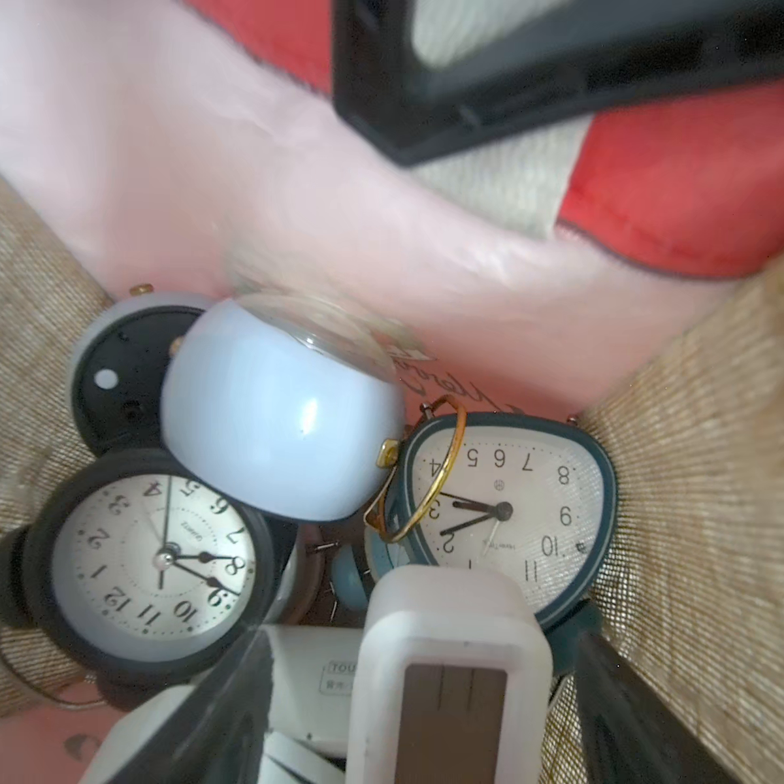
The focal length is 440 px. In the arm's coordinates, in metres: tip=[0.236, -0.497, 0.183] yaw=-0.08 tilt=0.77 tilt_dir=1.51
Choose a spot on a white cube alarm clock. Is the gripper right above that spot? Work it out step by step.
White cube alarm clock: at (446, 673)
Going straight down, the gripper lands at: (435, 627)
Error right in the picture: about 0.003 m
Error up in the picture: about -0.011 m
Picture right, in the arm's axes = (cos(yaw), sin(yaw)) = (cos(-0.08), sin(-0.08)) = (0.997, -0.080)
Picture up, in the arm's axes = (-sin(yaw), cos(yaw)) = (0.080, 0.997)
Move = error right * picture right + error up * picture up = 0.003 * (0.997, -0.080) + (-0.011) * (0.080, 0.997) = (0.002, -0.011) m
New position = tip + move = (0.236, -0.497) + (0.002, -0.011) = (0.238, -0.508) m
Distance to move = sqrt(0.002^2 + (-0.011)^2) = 0.011 m
Lined up (within 0.02 m)? 0.011 < 0.02, so yes
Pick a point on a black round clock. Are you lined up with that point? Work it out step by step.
Black round clock: at (153, 563)
Going straight down, the gripper lands at: (435, 627)
Error right in the picture: about -0.104 m
Error up in the picture: about 0.014 m
Picture right, in the arm's axes = (cos(yaw), sin(yaw)) = (cos(-0.08), sin(-0.08)) = (0.997, -0.080)
Picture up, in the arm's axes = (-sin(yaw), cos(yaw)) = (0.080, 0.997)
Move = error right * picture right + error up * picture up = -0.104 * (0.997, -0.080) + 0.014 * (0.080, 0.997) = (-0.103, 0.022) m
New position = tip + move = (0.236, -0.497) + (-0.103, 0.022) = (0.133, -0.475) m
Distance to move = sqrt((-0.103)^2 + 0.022^2) = 0.105 m
Lined up (within 0.02 m)? 0.105 >= 0.02, so no
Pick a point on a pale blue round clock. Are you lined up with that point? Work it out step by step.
Pale blue round clock: at (276, 413)
Going straight down, the gripper lands at: (435, 627)
Error right in the picture: about -0.051 m
Error up in the picture: about 0.056 m
Picture right, in the arm's axes = (cos(yaw), sin(yaw)) = (cos(-0.08), sin(-0.08)) = (0.997, -0.080)
Picture up, in the arm's axes = (-sin(yaw), cos(yaw)) = (0.080, 0.997)
Move = error right * picture right + error up * picture up = -0.051 * (0.997, -0.080) + 0.056 * (0.080, 0.997) = (-0.046, 0.060) m
New position = tip + move = (0.236, -0.497) + (-0.046, 0.060) = (0.190, -0.437) m
Distance to move = sqrt((-0.046)^2 + 0.060^2) = 0.076 m
Lined up (within 0.02 m)? 0.076 >= 0.02, so no
